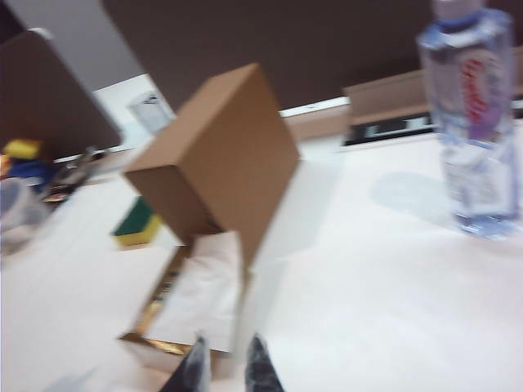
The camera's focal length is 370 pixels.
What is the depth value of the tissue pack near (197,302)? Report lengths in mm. 390 mm
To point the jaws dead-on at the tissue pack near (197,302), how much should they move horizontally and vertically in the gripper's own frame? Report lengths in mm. 68 mm to the left, 218 mm down
